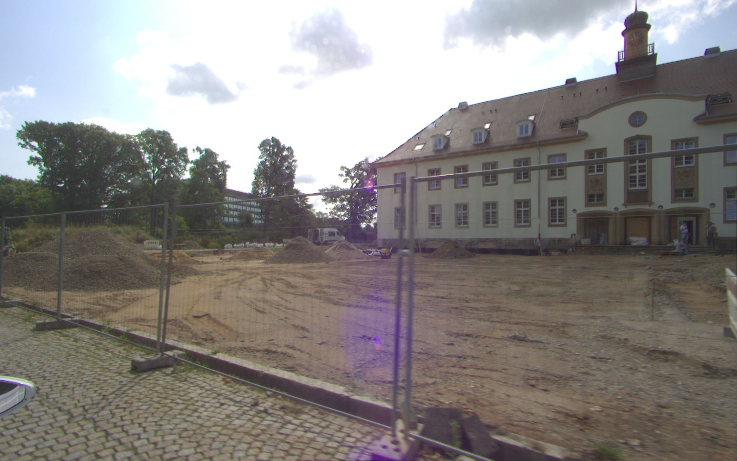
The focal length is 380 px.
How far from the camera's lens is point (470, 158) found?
3807 cm

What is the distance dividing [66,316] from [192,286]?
323 inches

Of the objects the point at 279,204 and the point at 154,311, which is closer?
the point at 154,311

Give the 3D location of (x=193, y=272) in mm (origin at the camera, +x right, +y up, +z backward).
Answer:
(-9296, -1808, -19992)

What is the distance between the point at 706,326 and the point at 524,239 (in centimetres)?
2906

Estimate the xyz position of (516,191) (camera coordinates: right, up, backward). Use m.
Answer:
(13.89, 4.16, -35.50)

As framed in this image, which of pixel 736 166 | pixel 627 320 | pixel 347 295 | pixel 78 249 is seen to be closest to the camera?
pixel 627 320

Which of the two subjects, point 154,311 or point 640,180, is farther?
point 640,180

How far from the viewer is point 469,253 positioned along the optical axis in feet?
101

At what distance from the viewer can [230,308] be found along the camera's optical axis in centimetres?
1005

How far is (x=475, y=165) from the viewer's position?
37734 millimetres

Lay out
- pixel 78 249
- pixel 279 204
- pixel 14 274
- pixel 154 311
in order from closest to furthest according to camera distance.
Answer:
pixel 154 311 → pixel 14 274 → pixel 78 249 → pixel 279 204

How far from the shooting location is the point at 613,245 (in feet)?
102

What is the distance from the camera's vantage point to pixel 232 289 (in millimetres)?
13709

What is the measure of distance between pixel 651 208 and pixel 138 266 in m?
34.9

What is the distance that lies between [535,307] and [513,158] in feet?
94.1

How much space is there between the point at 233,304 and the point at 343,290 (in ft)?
14.1

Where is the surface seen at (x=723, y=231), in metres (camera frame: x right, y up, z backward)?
(25.76, 0.39, -27.39)

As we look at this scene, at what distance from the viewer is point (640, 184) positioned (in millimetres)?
30396

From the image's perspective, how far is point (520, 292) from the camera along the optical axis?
40.8 ft

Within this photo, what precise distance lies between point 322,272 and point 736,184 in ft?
98.6

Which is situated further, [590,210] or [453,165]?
[453,165]

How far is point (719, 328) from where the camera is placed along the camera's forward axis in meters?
7.14
